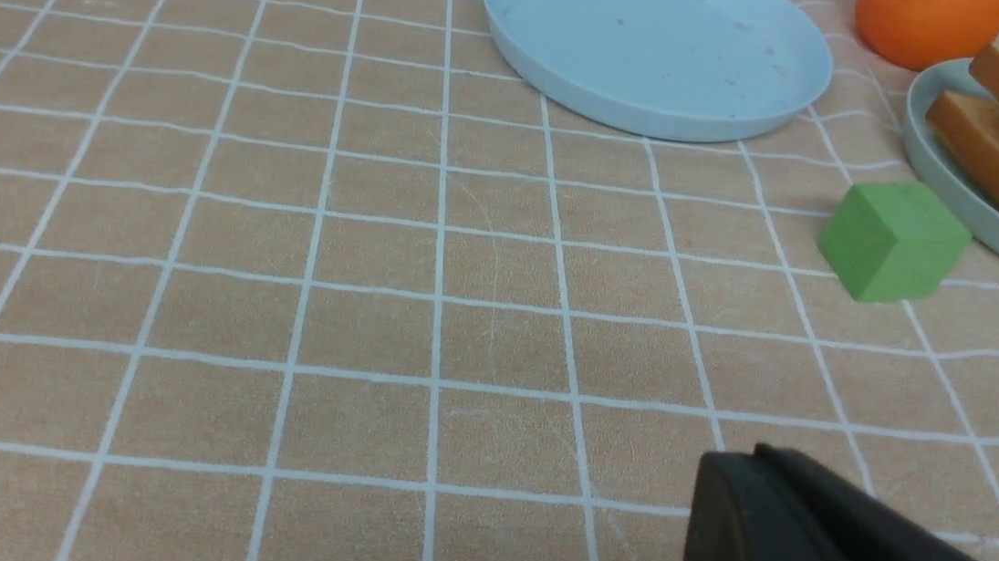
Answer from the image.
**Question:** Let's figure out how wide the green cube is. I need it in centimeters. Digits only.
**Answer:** 4.9

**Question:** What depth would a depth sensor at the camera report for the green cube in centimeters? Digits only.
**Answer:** 31.6

